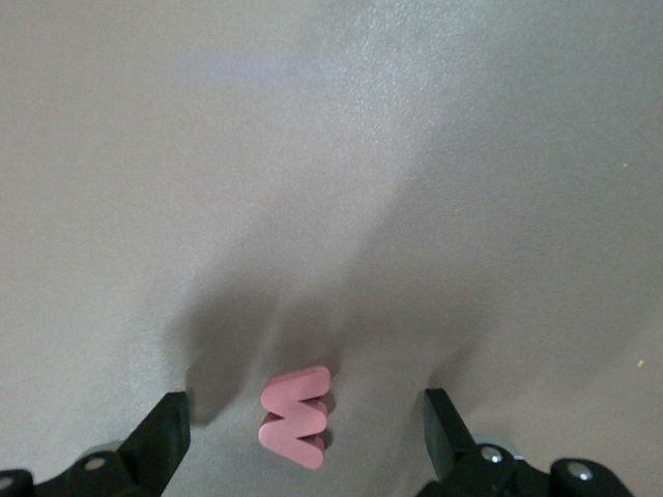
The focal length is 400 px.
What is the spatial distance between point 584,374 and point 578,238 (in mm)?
50

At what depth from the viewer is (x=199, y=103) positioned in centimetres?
14.2

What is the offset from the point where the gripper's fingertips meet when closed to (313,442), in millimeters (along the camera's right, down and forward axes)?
(3, 11, -18)

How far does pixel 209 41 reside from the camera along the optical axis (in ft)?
0.459

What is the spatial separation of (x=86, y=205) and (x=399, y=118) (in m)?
0.118

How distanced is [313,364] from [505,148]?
0.104m

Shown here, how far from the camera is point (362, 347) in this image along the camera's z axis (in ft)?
0.486

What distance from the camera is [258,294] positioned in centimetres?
14.8

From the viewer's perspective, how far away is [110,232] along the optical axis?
14.7 cm

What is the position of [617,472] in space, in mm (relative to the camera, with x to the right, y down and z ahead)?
(107, 84, 150)

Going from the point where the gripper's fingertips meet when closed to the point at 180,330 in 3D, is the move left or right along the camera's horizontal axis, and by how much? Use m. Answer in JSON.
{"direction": "left", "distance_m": 0.047}

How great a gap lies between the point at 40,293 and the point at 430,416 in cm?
15.0

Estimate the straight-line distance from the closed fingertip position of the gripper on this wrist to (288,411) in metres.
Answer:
0.021

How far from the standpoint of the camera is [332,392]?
0.492 feet

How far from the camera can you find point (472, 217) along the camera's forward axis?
0.143 m

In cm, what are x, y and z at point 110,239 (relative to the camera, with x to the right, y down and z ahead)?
(-8.3, -0.4, 14.7)

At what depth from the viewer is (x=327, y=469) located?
15.3 cm

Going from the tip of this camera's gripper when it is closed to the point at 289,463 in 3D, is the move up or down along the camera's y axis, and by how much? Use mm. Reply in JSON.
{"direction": "down", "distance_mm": 22}

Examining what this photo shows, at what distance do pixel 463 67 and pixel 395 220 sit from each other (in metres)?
0.058

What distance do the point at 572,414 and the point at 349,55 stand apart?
154mm

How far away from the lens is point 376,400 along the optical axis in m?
0.150

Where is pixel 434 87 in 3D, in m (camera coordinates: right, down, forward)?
(0.035, -0.057, 0.139)
